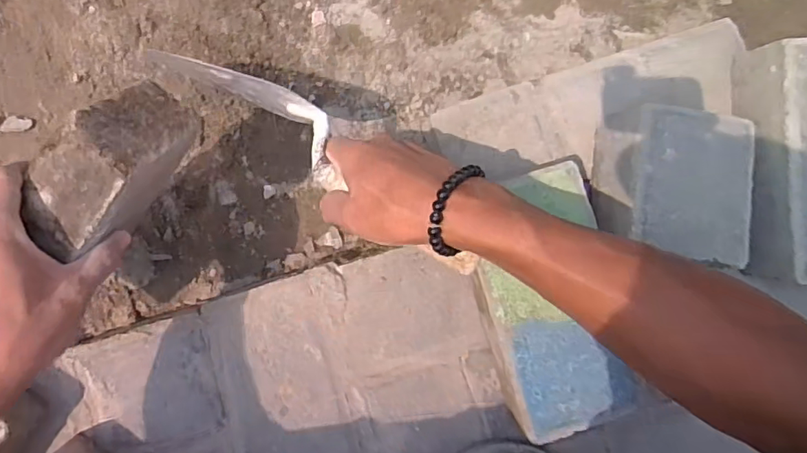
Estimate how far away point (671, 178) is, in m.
0.438
